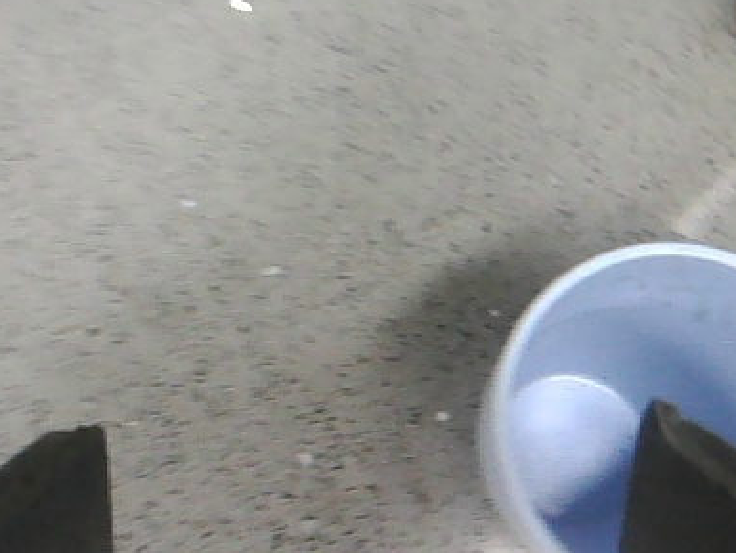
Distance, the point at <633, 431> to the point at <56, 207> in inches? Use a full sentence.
The Euclidean distance from the point at <633, 431> to the point at <56, 207> measures 7.9 in.
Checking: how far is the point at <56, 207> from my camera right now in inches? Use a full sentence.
Along the camera's viewing axis, the point at <56, 207> is 12.3 in out.
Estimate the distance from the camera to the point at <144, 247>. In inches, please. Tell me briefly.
The depth at the point at <144, 247> is 12.2 in.
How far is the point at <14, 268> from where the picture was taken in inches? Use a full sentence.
The range from the camera to the point at <14, 268> is 12.1 in.
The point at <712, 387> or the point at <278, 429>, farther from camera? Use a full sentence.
Between the point at <712, 387> and the point at <278, 429>, the more distant from the lens is the point at <278, 429>.
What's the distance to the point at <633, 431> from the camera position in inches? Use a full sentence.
From the lens, the point at <633, 431> is about 11.7 in away.
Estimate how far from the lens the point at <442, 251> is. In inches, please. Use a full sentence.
Along the camera's viewing axis, the point at <442, 251> is 12.3 in out.
